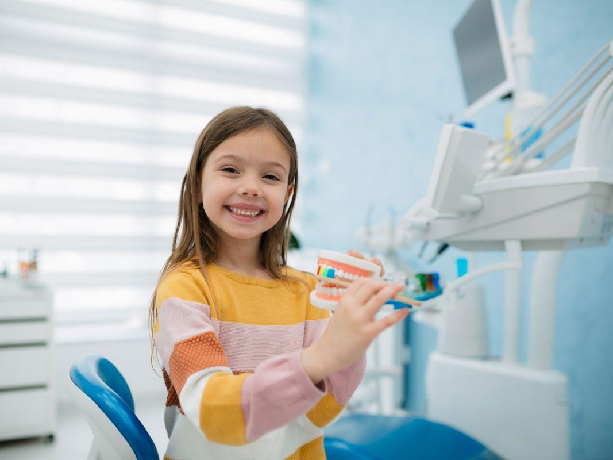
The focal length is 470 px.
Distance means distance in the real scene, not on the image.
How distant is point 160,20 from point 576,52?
9.83ft

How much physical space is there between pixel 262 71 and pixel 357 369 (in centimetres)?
357

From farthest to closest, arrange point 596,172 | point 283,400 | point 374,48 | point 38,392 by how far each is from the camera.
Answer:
point 374,48 > point 38,392 > point 596,172 > point 283,400

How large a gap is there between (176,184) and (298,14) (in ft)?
6.19

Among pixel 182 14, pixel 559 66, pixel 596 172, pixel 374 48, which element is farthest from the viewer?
pixel 182 14

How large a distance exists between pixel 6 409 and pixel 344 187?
95.1 inches

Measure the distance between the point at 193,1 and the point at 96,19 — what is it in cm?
77

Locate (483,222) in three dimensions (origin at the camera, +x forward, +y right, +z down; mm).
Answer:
(1210, 450, -18)

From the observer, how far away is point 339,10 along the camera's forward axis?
3598mm

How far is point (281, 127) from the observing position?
882mm

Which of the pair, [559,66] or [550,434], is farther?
[559,66]

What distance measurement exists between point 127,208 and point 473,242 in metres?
2.76

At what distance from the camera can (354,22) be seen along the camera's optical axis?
132 inches

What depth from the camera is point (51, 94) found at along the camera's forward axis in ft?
10.6

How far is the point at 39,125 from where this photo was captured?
10.4 feet

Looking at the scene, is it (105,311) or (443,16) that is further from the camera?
(105,311)

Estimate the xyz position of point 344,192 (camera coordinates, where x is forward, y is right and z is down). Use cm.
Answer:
(343, 27, -27)

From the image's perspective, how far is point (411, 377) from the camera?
264 centimetres

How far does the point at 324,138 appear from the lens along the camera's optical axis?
12.6 ft

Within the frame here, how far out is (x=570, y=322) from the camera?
5.89ft

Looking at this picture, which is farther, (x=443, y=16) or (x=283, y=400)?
(x=443, y=16)

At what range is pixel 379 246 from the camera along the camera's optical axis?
2.31 m

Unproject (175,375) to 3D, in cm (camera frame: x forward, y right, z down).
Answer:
(66, -18, 20)
